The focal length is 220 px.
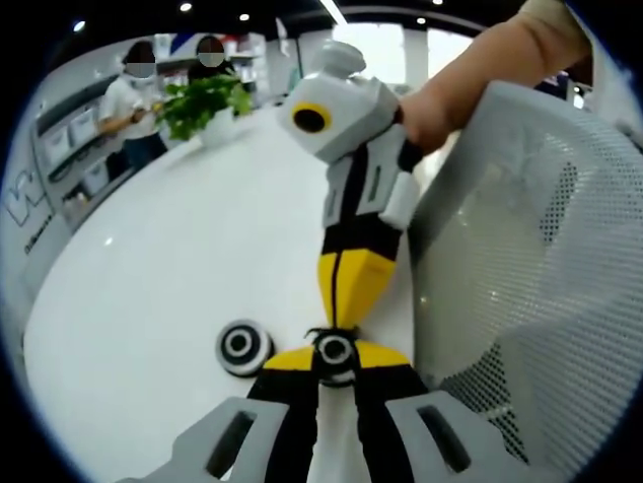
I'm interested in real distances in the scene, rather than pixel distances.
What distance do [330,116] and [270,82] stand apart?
446.0cm

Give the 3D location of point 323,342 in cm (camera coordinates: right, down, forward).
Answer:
(0.1, 6.3, 12.4)

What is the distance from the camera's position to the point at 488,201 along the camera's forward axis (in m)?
0.151

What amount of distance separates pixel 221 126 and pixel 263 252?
64.0cm

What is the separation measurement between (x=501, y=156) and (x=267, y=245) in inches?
10.02

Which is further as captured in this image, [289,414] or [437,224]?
[437,224]

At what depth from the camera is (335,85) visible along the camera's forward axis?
107 mm

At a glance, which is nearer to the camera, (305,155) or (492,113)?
(492,113)

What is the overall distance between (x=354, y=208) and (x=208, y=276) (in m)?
0.165

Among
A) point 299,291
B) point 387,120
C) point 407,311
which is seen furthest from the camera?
point 299,291

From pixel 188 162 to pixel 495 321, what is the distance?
2.697 feet

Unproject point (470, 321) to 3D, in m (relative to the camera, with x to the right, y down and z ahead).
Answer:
(0.127, 0.067, 0.144)

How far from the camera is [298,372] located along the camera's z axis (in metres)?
0.079

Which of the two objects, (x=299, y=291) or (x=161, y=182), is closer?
(x=299, y=291)

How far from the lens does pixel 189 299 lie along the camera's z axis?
0.185m

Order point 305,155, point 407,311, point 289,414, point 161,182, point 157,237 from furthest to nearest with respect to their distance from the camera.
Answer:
point 161,182, point 305,155, point 157,237, point 407,311, point 289,414

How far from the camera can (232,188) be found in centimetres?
35.9

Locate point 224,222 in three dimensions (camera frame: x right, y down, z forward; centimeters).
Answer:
(-13.4, -2.7, 27.7)

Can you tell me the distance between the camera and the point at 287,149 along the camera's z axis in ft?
1.583

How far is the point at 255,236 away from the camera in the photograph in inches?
9.66

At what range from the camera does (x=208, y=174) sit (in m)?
0.450

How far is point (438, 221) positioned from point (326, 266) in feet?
0.490

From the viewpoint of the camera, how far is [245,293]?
18.6cm
